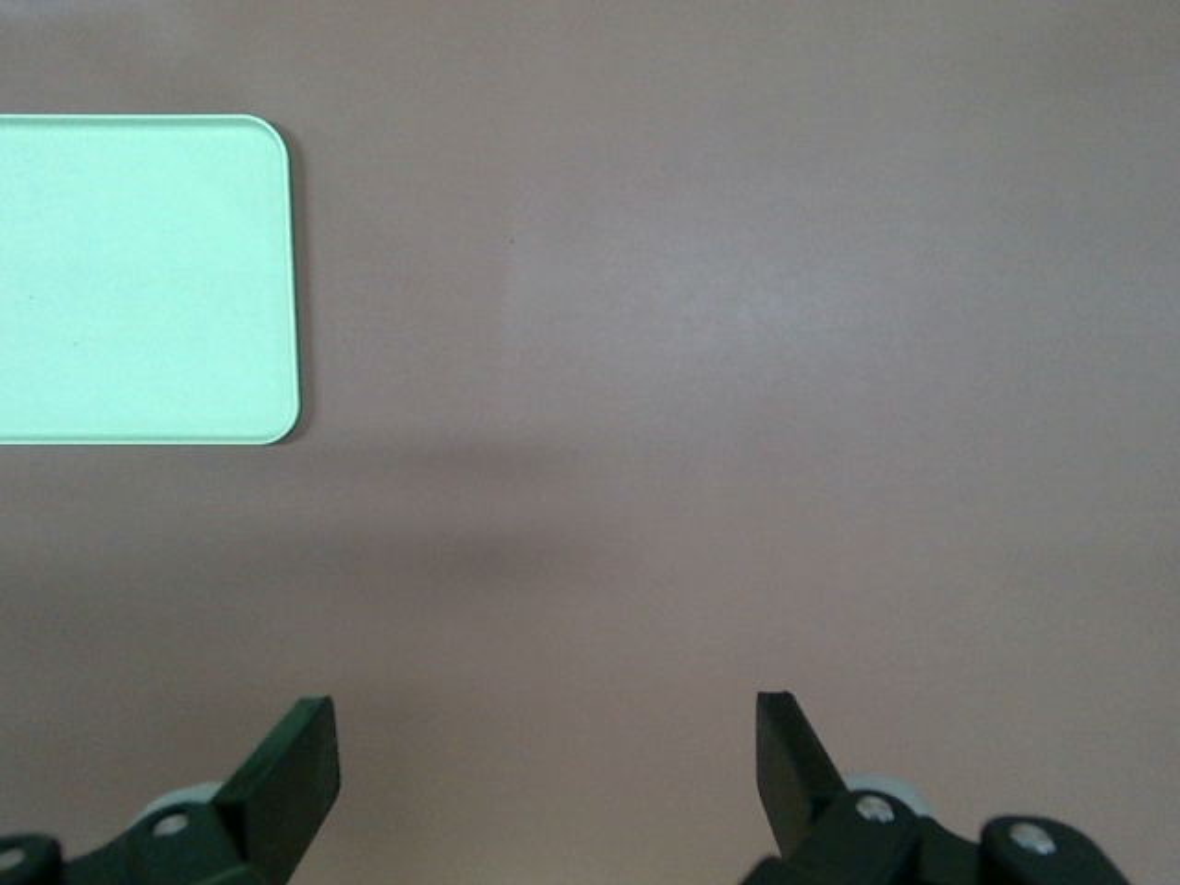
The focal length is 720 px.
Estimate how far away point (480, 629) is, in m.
0.62
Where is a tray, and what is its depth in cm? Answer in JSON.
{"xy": [150, 275], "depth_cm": 58.5}
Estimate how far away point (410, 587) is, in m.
0.62
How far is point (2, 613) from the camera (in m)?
0.62
